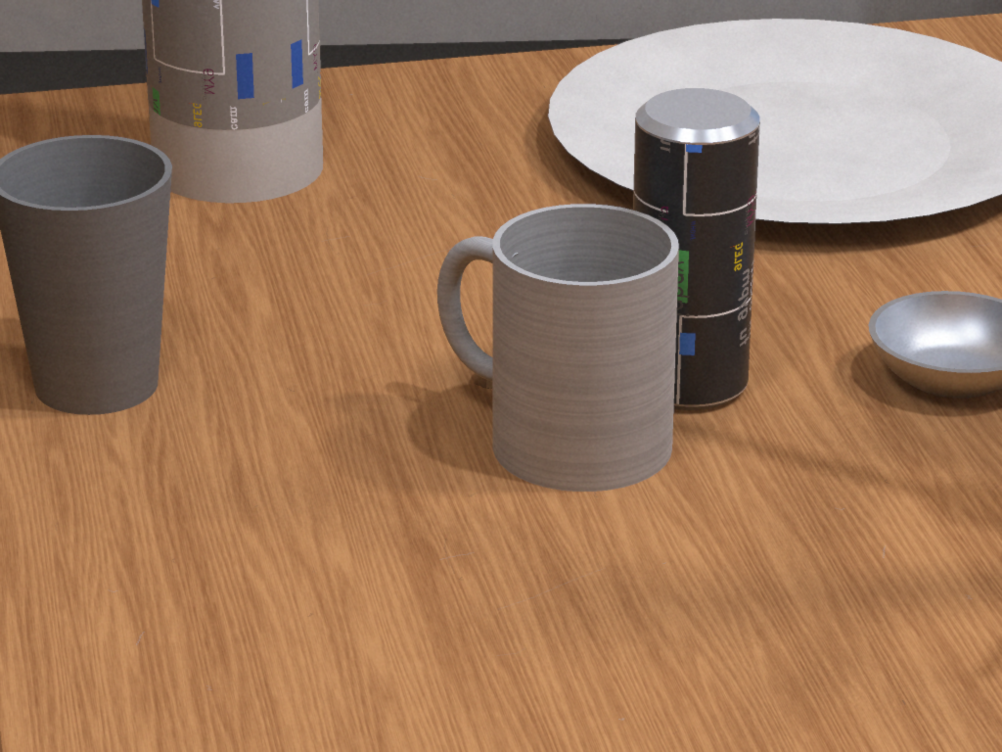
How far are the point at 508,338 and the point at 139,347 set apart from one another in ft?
0.57

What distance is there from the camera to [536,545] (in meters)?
1.20

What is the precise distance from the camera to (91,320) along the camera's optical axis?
1.27 metres

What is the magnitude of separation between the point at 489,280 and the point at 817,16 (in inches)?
100.21

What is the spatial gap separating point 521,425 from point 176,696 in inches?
8.20

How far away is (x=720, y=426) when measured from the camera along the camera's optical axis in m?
1.29

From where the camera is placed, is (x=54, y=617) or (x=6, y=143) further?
(x=6, y=143)

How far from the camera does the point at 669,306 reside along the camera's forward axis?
48.01 inches

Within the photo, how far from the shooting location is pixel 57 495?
1234mm

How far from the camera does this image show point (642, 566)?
1.19 metres

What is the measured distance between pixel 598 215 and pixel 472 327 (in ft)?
0.43

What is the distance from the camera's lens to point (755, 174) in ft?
4.13

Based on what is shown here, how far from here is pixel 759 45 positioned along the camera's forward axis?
5.372 feet

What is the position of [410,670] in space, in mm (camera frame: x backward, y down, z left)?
(-1120, 112, 34)

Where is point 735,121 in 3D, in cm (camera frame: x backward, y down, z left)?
(-124.2, -10.7, -9.9)

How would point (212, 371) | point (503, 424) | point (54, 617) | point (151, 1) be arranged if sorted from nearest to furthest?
point (54, 617)
point (503, 424)
point (212, 371)
point (151, 1)
